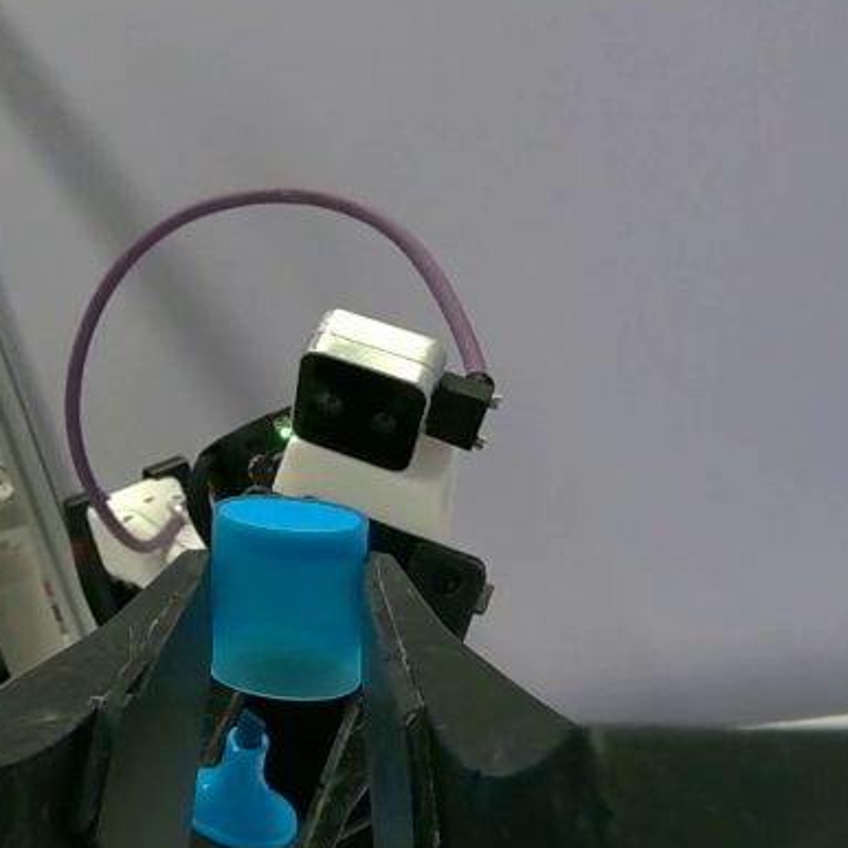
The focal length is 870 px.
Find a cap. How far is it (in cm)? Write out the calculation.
Pixel: (288, 554)
Endpoints: (285, 699), (291, 499)
Apparent size = sqrt((291 - 285)^2 + (699 - 499)^2) = 200 px
True size ≈ 3.1 cm
Depth = focal length * true size / apparent size = 870 * 3.1 / 200 = 13.5 cm
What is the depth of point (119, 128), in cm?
70.3
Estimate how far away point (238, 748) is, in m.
0.17
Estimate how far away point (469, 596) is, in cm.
25.2
